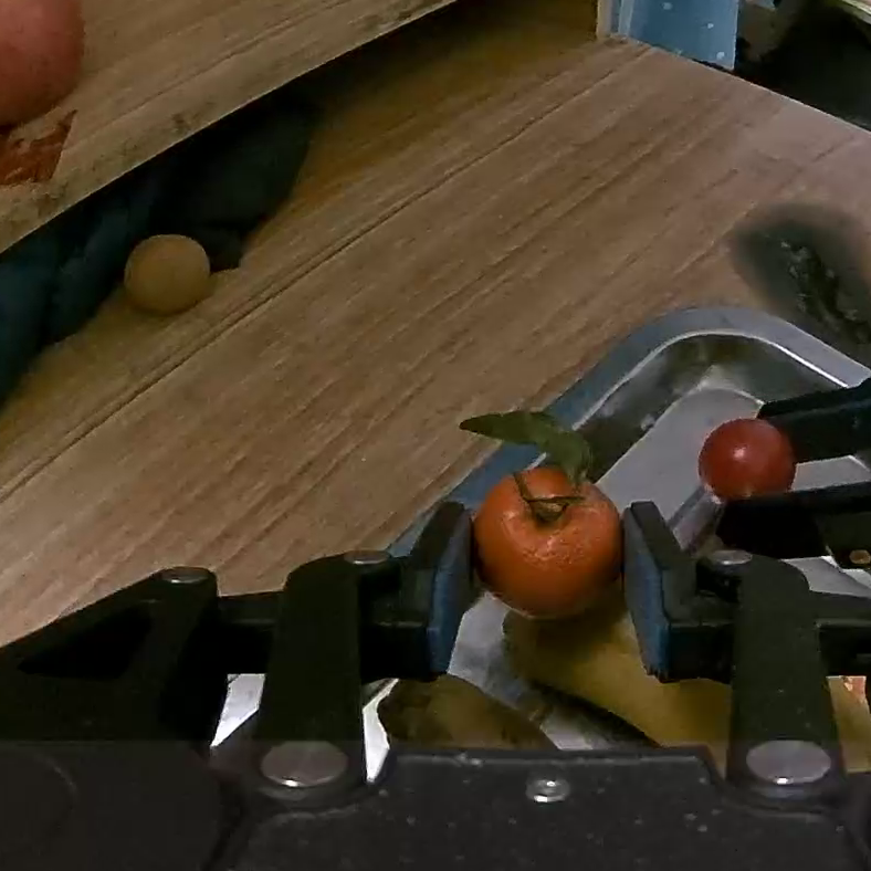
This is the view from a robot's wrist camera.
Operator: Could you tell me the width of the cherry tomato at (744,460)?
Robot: about 2 cm
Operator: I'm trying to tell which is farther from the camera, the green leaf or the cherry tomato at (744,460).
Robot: the cherry tomato
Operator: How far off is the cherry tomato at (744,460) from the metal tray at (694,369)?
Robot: about 6 cm
